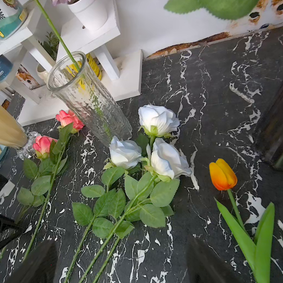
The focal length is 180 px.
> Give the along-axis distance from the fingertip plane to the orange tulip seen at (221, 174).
In the gripper's forward direction, the gap from the tips to the orange tulip seen at (221, 174) measures 167 millimetres.
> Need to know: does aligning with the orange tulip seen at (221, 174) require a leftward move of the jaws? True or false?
False.
